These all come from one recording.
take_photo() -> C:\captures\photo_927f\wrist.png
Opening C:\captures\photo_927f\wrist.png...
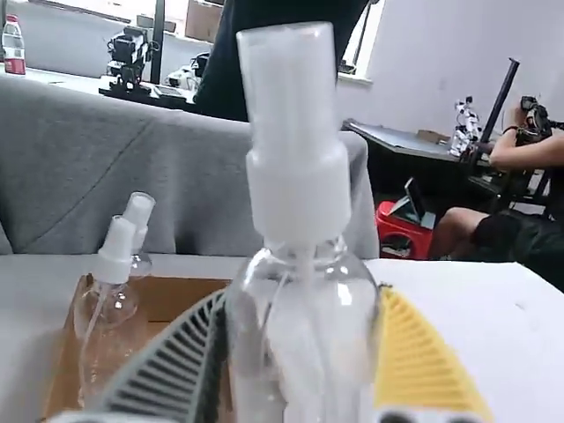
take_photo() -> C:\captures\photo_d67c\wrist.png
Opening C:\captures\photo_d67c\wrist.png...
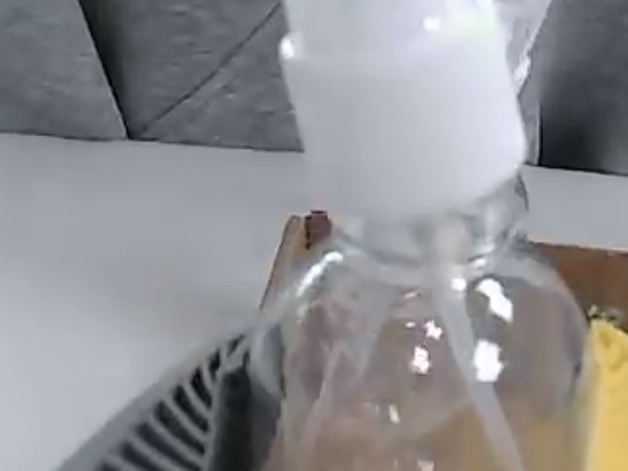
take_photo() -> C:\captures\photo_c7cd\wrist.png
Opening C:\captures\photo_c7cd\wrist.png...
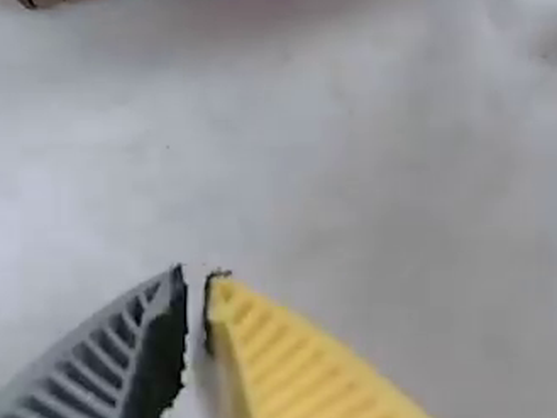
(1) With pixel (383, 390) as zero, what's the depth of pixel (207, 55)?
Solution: 9.7 cm
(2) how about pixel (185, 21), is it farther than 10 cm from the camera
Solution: Yes
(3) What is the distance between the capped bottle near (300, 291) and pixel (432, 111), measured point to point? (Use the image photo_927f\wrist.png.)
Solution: 245.4 cm
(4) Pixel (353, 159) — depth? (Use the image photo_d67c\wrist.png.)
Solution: 8.5 cm
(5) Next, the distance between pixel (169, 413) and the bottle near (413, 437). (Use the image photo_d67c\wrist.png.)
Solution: 3.0 cm
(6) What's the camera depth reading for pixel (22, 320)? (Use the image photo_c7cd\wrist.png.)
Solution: 18.1 cm
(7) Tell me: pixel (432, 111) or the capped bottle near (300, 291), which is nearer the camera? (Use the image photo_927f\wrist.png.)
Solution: The capped bottle near (300, 291)
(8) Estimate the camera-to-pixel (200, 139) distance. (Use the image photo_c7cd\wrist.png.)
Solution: 19.2 cm
